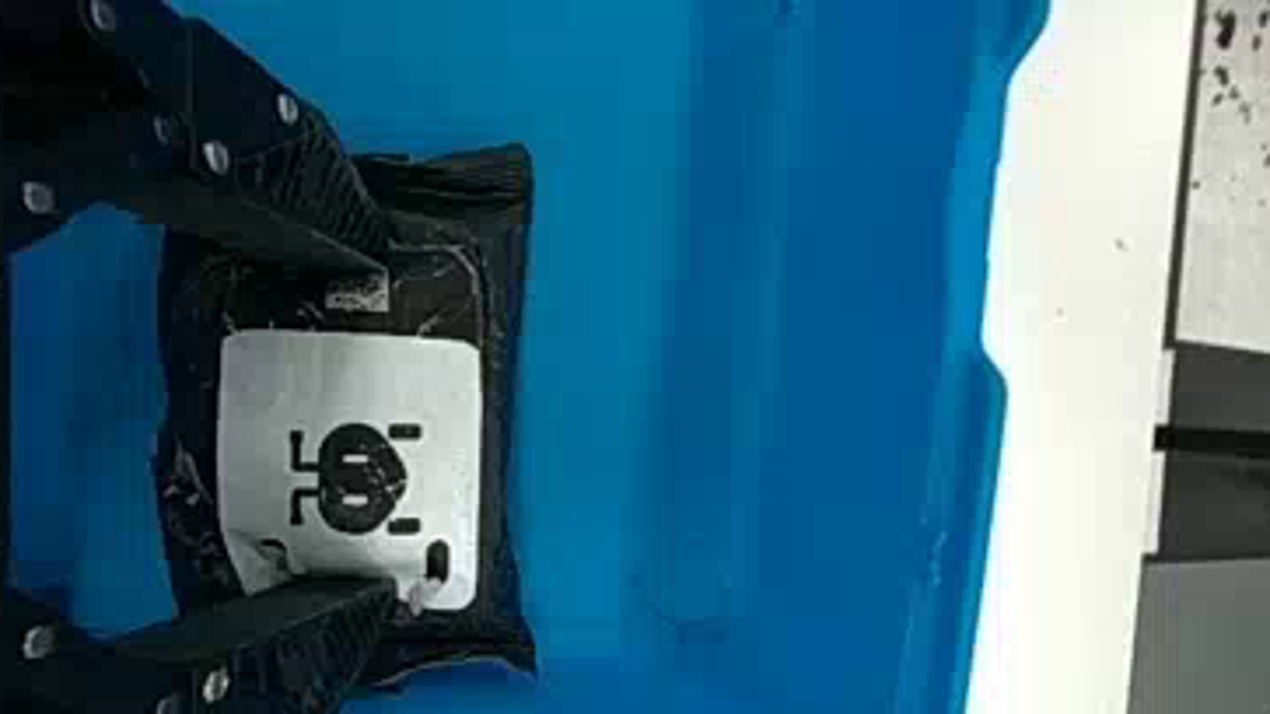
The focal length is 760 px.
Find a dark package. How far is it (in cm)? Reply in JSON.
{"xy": [330, 460], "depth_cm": 16.3}
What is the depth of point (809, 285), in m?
0.20
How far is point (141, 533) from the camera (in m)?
0.18
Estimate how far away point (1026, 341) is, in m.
0.27
